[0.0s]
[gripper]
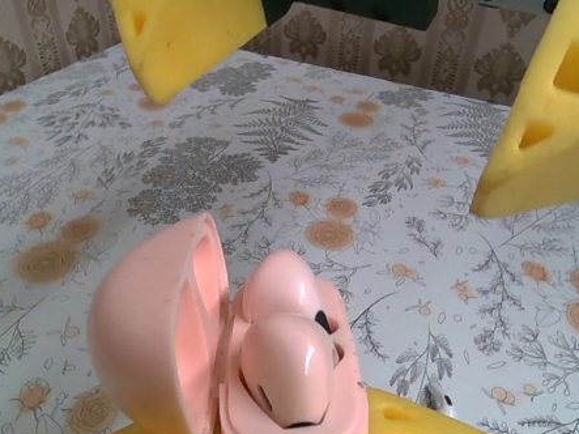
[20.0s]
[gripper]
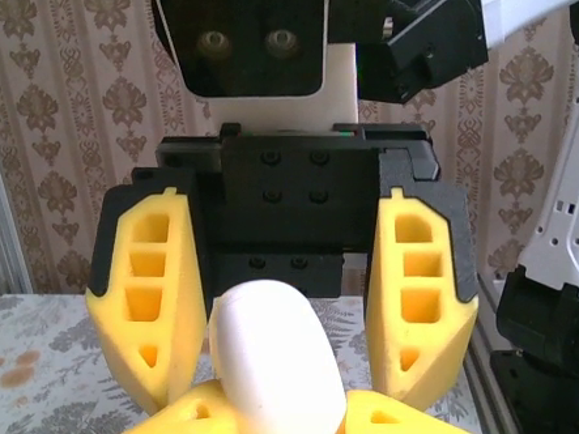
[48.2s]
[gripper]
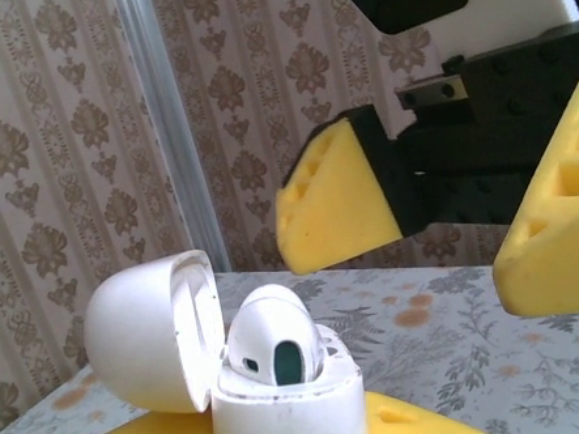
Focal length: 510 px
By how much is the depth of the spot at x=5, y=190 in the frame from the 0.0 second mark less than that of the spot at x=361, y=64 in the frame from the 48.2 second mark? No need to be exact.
9 in.
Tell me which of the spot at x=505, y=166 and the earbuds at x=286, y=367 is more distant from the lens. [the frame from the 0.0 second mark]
The spot at x=505, y=166.
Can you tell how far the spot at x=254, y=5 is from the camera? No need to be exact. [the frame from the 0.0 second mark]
7 in.
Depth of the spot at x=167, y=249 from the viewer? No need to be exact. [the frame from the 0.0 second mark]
3 in.
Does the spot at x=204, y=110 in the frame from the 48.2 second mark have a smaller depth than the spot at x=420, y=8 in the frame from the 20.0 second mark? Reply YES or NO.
NO.
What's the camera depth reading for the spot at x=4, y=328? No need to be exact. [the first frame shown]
13 in.
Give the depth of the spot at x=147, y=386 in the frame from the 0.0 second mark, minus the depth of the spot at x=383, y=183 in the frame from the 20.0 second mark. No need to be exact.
-4 in.
